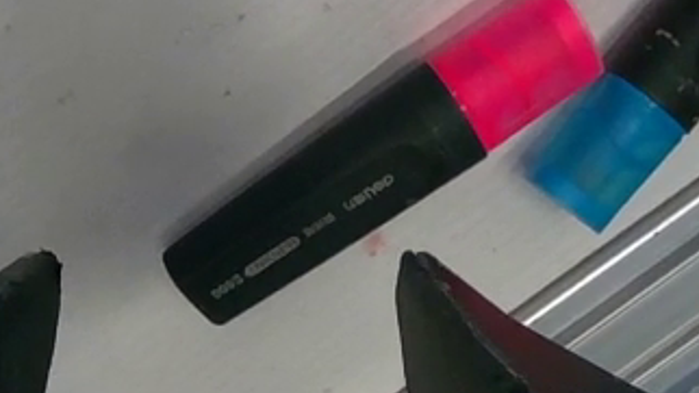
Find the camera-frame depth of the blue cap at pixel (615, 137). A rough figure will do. 19 cm
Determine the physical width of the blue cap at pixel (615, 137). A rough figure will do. 3 cm
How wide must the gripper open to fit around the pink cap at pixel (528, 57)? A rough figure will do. 3 cm
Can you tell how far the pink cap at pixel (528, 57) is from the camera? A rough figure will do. 18 cm
